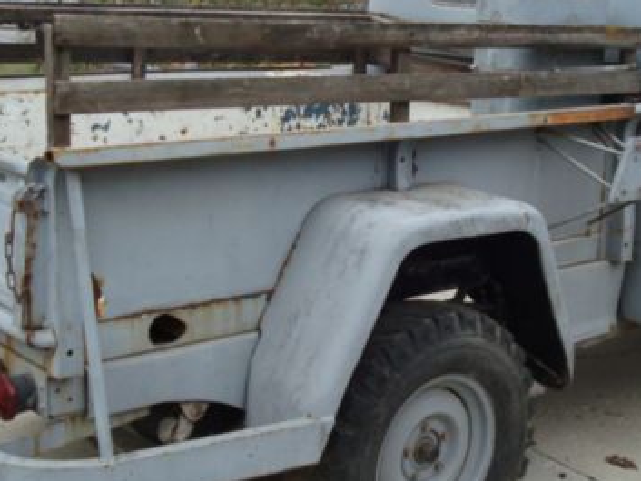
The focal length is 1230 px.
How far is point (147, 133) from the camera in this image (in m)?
4.67

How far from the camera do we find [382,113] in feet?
16.4

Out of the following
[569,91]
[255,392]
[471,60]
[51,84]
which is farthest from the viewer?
[471,60]

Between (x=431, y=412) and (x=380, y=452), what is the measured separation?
0.24m

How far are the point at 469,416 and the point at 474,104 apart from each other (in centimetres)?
119

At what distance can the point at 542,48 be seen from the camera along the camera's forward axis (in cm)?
414

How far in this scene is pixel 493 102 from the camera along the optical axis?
4.41 m

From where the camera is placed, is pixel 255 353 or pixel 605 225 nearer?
pixel 255 353

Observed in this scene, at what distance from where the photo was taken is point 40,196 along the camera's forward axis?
2.98 meters

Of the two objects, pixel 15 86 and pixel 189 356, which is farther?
pixel 15 86

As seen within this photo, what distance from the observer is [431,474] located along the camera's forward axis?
147 inches

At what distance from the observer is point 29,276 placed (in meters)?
3.04

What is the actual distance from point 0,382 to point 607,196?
2.21 metres

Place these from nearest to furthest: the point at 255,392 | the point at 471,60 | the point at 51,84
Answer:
the point at 51,84 < the point at 255,392 < the point at 471,60

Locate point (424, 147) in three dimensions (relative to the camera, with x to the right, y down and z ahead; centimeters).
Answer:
(32, -28, 373)

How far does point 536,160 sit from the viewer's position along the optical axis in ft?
13.5

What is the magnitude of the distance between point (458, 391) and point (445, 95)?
0.91 metres

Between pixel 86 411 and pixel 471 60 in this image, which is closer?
pixel 86 411

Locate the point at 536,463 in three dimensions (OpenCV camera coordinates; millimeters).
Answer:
(840, 869, 4732)

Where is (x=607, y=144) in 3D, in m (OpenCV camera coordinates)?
(1.01, -0.34, 4.28)

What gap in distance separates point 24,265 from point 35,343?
194 mm

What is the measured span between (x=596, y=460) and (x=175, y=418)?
198 centimetres

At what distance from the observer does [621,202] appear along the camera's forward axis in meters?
4.25
